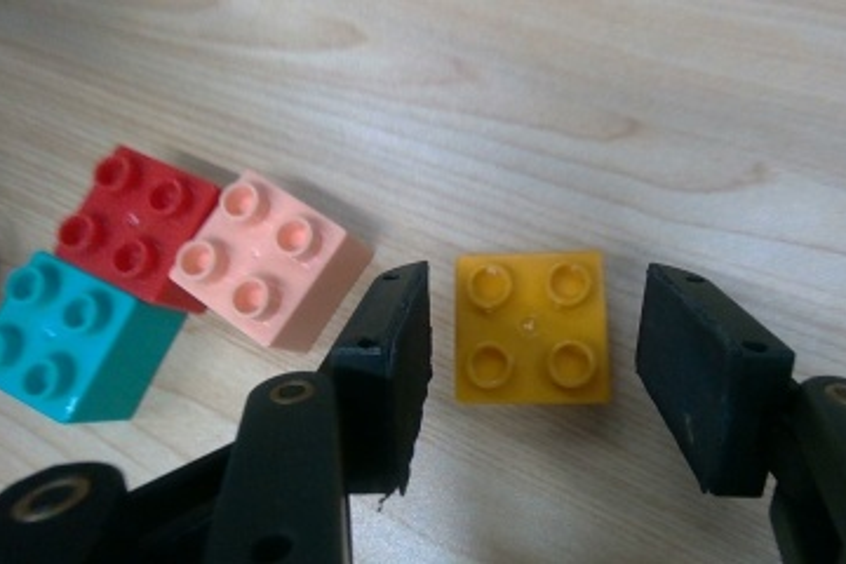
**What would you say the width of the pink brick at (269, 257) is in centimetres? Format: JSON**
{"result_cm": 3.6}

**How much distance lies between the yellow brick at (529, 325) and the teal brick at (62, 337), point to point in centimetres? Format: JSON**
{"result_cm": 10.9}

